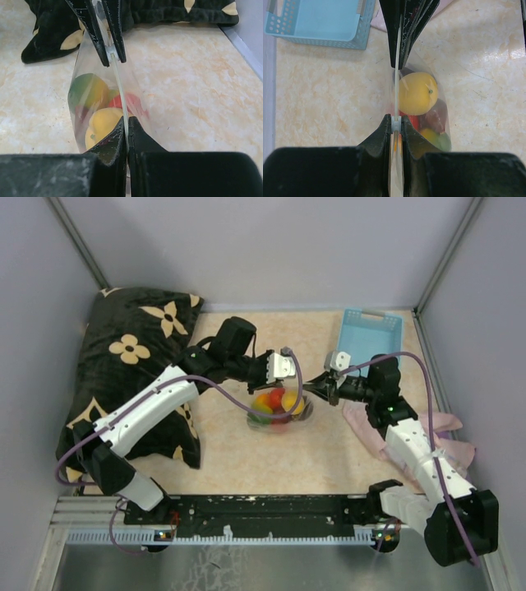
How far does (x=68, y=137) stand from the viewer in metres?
0.370

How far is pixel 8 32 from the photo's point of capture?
49.5 cm

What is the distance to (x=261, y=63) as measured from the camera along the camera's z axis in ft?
1.858

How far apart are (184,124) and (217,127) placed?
0.268 feet

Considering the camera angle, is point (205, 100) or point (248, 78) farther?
point (248, 78)

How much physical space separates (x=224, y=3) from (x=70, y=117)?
0.573m

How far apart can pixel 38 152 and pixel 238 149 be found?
0.417m

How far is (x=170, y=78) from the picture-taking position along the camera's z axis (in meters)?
0.489

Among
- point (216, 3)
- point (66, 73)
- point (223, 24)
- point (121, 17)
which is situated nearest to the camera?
point (66, 73)

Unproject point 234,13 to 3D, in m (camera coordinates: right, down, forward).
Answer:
(0.337, -0.278, 0.589)

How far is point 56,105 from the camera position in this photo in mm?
403

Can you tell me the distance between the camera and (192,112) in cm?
44.3

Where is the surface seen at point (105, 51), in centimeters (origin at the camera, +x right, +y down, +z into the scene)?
(-2.1, -3.8, 15.2)

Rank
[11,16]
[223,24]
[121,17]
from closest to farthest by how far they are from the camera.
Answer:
[121,17], [11,16], [223,24]

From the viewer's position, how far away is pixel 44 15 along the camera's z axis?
41.5 centimetres

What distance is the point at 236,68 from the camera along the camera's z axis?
1.801 ft

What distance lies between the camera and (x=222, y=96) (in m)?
0.484

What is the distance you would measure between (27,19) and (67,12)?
193 millimetres

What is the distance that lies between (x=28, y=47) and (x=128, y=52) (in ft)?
0.811

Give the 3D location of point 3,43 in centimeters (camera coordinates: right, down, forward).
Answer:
(-32.9, -14.0, 47.1)

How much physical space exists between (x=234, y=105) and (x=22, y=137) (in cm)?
49.2

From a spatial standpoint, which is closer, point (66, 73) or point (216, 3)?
point (66, 73)

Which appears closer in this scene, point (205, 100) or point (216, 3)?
point (205, 100)
